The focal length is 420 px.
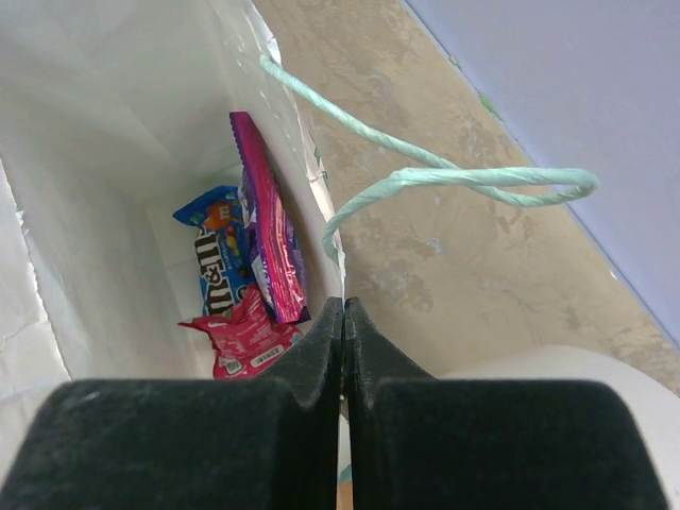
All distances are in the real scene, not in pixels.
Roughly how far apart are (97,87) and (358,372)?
213mm

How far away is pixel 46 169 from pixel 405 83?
346mm

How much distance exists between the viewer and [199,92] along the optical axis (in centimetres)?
24.5

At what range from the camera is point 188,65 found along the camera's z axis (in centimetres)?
21.7

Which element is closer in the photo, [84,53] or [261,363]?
[84,53]

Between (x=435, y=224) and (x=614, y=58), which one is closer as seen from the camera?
(x=614, y=58)

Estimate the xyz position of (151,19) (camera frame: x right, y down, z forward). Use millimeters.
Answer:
(-86, -106, 181)

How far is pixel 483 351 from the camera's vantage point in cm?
40.9

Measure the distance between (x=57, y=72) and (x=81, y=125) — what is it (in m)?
0.043

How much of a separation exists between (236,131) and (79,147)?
92 mm

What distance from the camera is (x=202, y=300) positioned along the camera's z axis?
1.235 ft

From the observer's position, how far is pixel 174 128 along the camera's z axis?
0.898 feet

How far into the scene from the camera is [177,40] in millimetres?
197

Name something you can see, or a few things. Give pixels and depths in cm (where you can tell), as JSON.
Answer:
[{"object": "handle", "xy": [446, 181]}, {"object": "purple packet", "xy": [267, 227], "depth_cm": 25.2}]

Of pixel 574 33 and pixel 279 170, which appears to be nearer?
pixel 279 170

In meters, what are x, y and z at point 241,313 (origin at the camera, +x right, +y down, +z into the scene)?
(-0.085, 0.043, 0.338)

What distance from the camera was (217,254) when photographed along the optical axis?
357 mm

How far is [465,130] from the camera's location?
1.448ft
